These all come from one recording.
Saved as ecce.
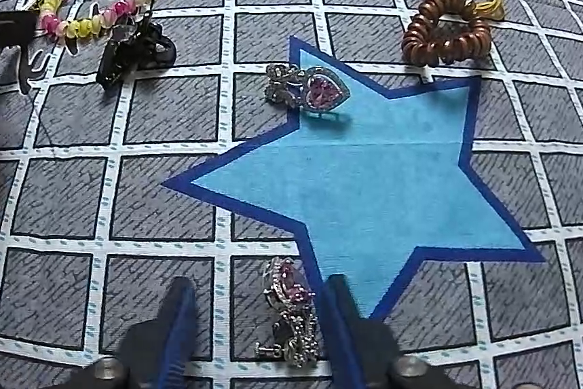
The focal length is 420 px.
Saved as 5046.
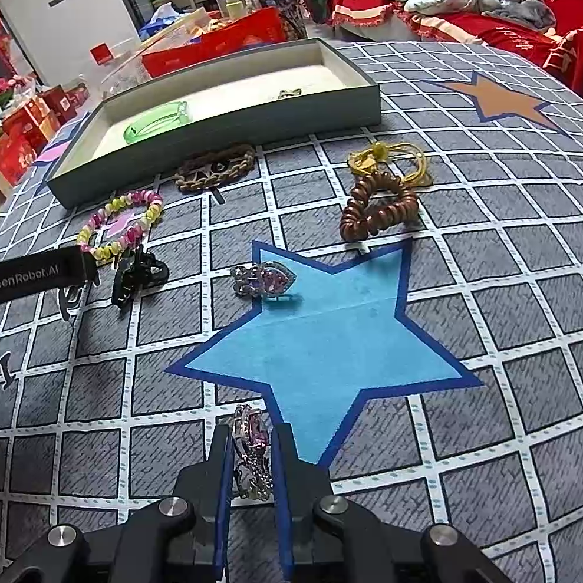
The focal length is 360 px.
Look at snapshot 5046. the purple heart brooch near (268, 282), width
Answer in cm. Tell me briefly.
Around 1.8 centimeters across.
